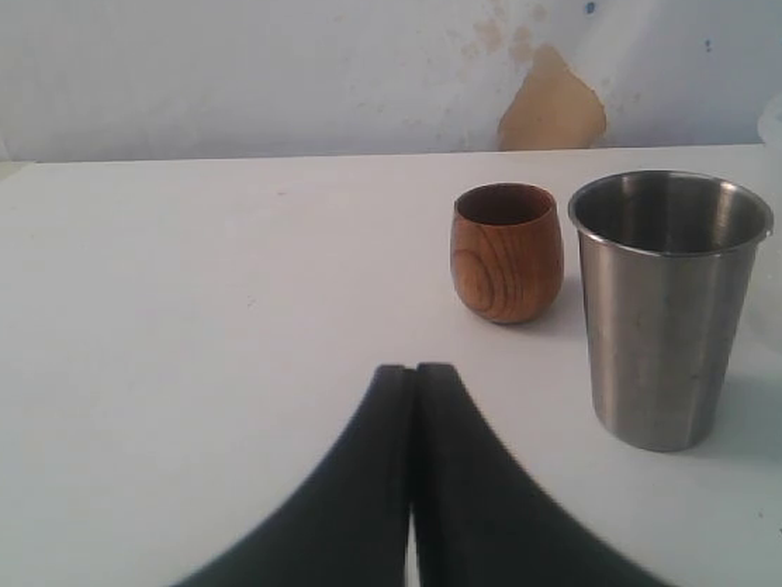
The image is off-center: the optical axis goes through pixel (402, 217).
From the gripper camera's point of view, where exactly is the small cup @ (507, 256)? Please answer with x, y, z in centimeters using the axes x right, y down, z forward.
(6.4, 2.3, 42.1)

